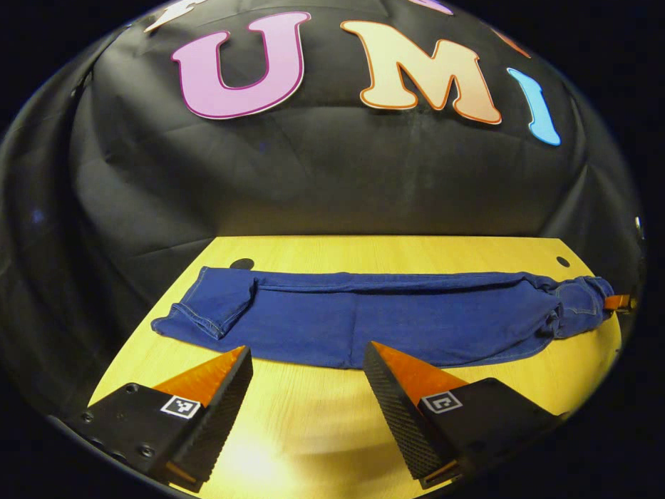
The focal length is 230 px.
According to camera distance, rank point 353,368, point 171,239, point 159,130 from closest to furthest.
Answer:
1. point 353,368
2. point 159,130
3. point 171,239

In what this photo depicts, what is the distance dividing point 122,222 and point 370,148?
25.08 inches

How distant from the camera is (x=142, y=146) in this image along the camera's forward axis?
0.321 meters

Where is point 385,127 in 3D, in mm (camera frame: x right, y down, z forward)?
(96, -232, 330)

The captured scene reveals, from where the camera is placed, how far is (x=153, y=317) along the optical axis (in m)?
0.278

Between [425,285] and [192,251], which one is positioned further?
[192,251]

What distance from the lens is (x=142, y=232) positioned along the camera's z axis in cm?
44.2

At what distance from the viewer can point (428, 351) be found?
234 mm

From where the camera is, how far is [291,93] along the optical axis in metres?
0.287

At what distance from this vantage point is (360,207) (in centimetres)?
43.8

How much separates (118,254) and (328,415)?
70.5cm

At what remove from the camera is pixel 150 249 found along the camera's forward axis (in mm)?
469

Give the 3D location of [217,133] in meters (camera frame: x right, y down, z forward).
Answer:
(-0.204, -0.247, 0.331)

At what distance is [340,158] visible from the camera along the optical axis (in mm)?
372

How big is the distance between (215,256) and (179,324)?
0.209 metres

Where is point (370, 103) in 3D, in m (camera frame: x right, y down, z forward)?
(0.071, -0.270, 0.300)

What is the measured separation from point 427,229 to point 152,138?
25.05 inches

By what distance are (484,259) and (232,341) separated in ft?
1.572

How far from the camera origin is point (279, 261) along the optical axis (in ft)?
1.354

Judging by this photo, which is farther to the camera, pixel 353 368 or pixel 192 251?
pixel 192 251

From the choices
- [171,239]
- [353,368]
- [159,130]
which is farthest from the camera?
[171,239]

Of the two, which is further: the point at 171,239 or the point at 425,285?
the point at 171,239

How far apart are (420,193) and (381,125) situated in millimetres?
163
